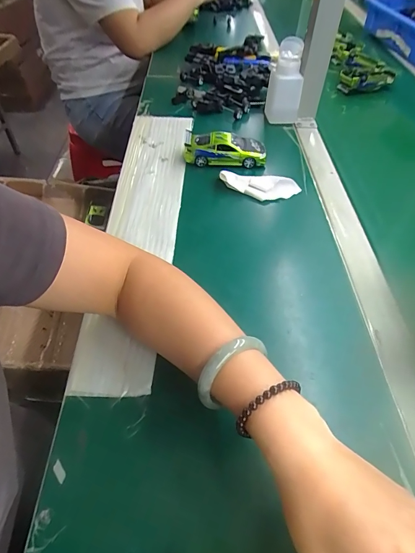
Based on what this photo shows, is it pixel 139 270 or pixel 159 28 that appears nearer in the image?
pixel 139 270

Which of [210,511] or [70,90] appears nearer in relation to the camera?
[210,511]

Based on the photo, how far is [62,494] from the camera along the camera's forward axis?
0.268m

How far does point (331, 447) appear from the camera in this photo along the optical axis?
0.716ft

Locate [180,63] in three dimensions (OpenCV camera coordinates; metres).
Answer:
(-0.064, -0.509, 0.840)

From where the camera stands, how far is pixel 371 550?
0.571 feet

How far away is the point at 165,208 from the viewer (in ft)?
1.621

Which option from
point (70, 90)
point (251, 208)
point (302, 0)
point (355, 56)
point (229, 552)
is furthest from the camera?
point (302, 0)

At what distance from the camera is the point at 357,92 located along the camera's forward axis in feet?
2.513

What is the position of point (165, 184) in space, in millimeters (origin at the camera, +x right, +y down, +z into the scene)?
(-63, -138, 528)

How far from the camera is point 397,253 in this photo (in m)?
1.029

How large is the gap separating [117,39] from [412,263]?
1001 millimetres

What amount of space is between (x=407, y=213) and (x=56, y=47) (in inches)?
43.35

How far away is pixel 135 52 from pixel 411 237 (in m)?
0.897

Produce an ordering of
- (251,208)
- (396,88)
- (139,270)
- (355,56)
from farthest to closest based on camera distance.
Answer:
1. (355,56)
2. (396,88)
3. (251,208)
4. (139,270)

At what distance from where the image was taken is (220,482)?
276 mm

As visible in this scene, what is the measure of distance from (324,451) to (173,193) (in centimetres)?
39.2

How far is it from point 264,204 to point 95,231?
26.8cm

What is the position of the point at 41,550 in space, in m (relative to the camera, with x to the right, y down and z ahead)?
(-0.117, 0.192, 0.247)

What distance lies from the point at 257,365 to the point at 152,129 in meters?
0.531

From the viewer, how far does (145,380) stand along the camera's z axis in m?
0.327

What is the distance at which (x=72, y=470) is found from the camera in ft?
0.916

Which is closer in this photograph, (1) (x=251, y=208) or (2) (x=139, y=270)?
(2) (x=139, y=270)
